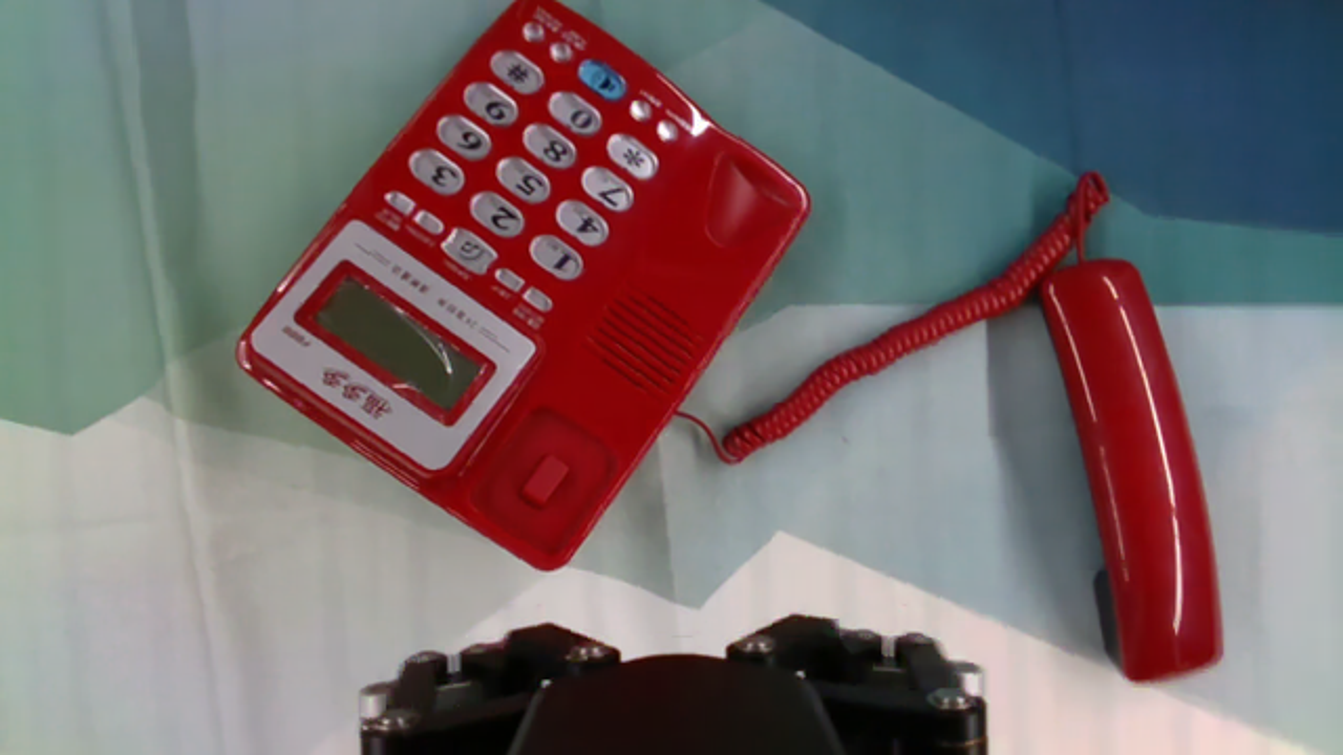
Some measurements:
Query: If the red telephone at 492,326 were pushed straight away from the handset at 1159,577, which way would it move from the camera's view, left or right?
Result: left
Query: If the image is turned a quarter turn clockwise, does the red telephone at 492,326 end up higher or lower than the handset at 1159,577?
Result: higher
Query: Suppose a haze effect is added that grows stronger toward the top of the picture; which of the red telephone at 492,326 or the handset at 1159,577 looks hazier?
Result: the red telephone
